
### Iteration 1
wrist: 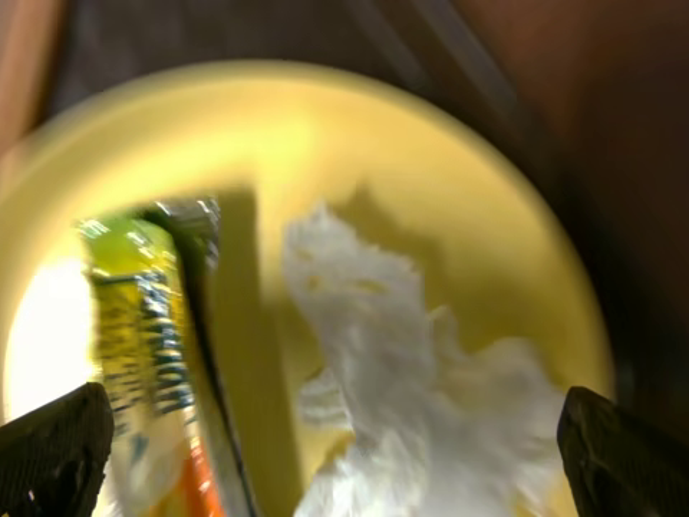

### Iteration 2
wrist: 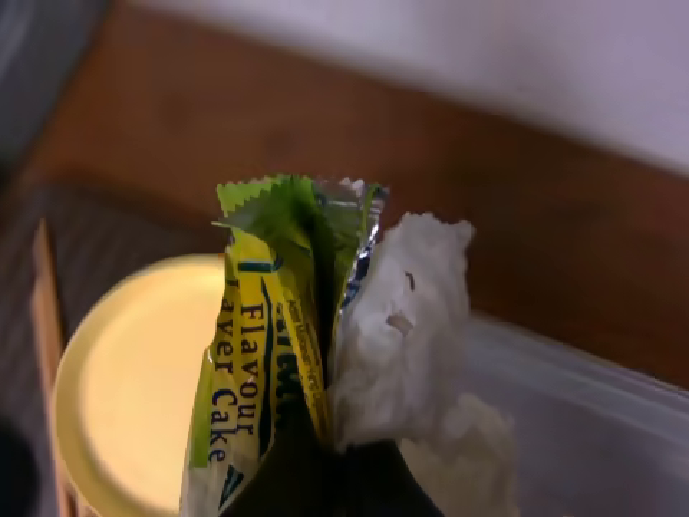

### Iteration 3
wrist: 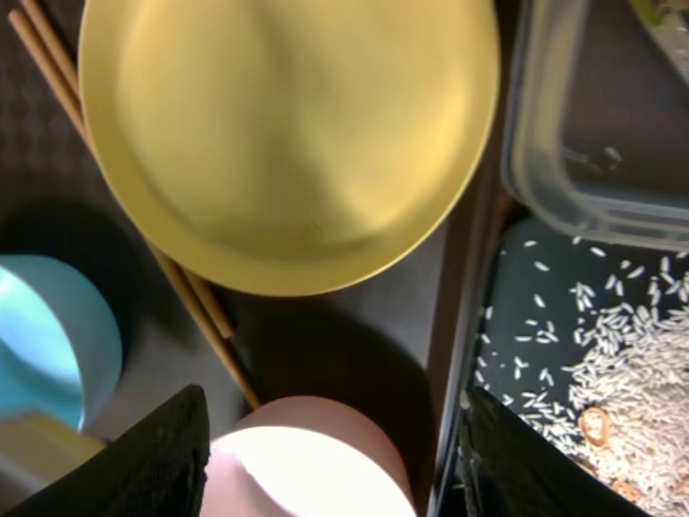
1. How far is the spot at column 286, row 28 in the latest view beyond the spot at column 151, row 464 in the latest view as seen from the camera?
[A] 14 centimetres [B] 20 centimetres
A
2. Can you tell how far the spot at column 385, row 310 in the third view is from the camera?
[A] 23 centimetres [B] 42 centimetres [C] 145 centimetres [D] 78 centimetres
A
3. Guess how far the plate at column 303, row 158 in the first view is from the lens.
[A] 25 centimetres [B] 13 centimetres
B
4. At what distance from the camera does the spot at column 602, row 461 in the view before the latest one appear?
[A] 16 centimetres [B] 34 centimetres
B
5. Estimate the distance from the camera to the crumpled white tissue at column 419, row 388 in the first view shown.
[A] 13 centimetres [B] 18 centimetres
A
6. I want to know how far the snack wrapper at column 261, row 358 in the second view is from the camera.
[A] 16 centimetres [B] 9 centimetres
B
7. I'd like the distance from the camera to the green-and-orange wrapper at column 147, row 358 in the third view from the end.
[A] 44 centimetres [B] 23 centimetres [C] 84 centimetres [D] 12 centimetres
D
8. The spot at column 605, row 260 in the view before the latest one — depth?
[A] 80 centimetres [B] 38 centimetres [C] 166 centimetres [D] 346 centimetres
B
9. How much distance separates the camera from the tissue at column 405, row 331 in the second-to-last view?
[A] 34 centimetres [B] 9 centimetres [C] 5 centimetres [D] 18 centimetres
B
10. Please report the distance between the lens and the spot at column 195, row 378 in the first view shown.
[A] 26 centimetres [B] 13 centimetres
B
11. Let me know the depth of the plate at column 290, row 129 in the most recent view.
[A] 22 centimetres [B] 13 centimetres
A
